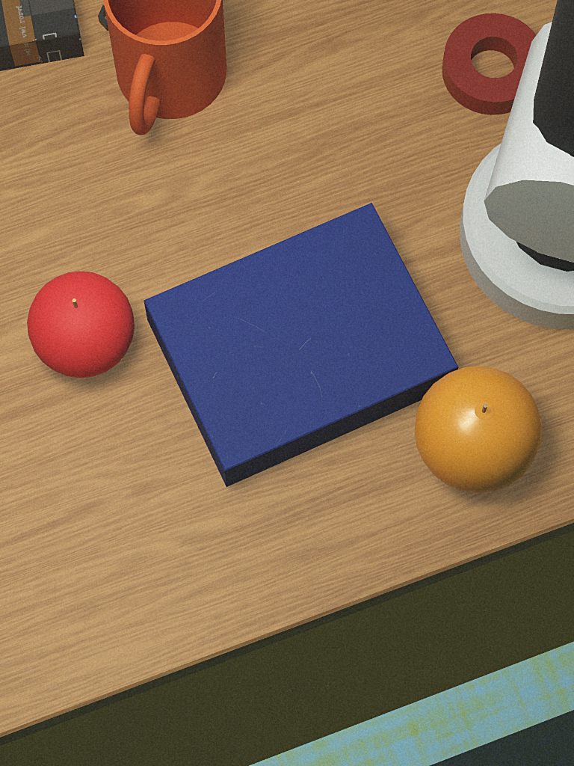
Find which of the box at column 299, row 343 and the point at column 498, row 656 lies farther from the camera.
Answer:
the point at column 498, row 656
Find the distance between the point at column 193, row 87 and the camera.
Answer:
about 1.27 m
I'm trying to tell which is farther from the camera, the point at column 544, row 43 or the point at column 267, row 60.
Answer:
the point at column 267, row 60
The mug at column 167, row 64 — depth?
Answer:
about 1.23 m
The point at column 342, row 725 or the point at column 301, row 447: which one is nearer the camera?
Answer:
the point at column 301, row 447
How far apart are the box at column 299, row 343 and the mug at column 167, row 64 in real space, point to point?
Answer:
about 0.20 m
